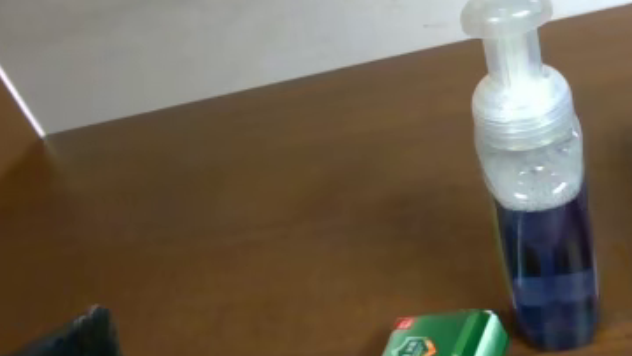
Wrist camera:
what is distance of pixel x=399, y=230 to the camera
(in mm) ~381 mm
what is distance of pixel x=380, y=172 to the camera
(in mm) ~444 mm
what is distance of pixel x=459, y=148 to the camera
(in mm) ~433 mm
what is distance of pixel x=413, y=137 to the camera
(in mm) ~469 mm
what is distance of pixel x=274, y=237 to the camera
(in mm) ~423 mm
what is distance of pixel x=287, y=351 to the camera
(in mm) ~331 mm
